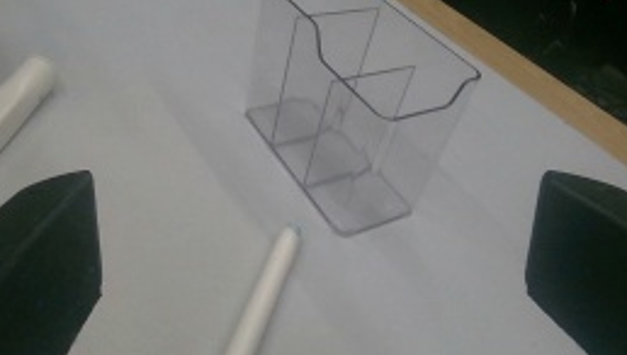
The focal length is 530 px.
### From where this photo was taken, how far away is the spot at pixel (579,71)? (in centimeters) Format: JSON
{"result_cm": 200.7}

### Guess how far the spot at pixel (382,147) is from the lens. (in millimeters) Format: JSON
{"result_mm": 258}

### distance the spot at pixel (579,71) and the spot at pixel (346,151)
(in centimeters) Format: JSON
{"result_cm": 200.1}

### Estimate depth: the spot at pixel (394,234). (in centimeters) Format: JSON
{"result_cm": 32.0}

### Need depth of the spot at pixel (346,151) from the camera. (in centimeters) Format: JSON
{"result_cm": 28.0}

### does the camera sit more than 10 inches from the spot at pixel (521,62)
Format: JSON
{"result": true}

